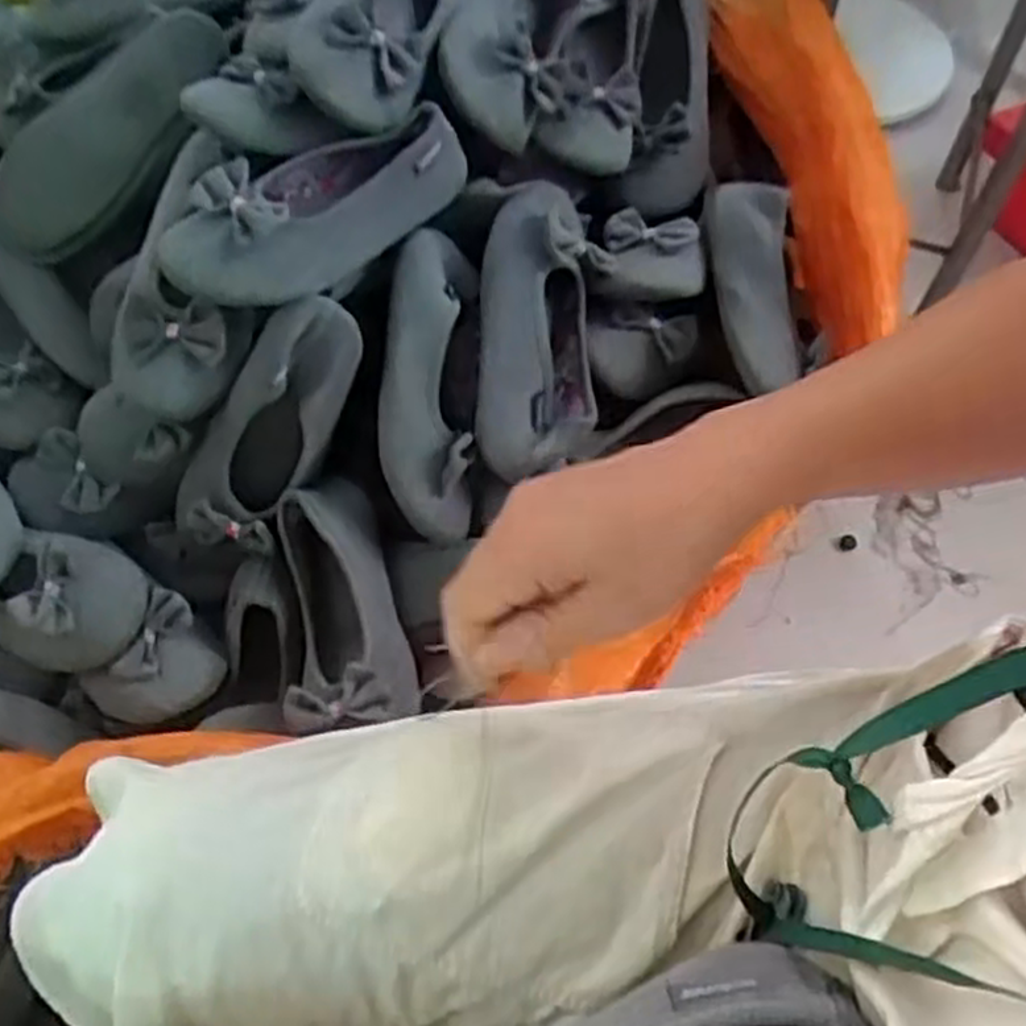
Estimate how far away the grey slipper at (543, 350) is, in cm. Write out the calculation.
Edge pixels: (538, 181), (538, 474)
Actual span across the view ≈ 22.7 cm
Span in pixels = 474 - 181 = 293 px
Focal length ≈ 990 px
Distance from the camera = focal length × actual span / span in pixels = 990 × 22.7 / 293 = 76.7 cm
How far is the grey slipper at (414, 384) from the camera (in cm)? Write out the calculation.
Edge pixels: (428, 228), (422, 536)
Actual span across the view ≈ 23.8 cm
Span in pixels = √((428 - 422)² + (536 - 228)²) = 308 px
Distance from the camera = focal length × actual span / span in pixels = 990 × 23.8 / 308 = 76.5 cm
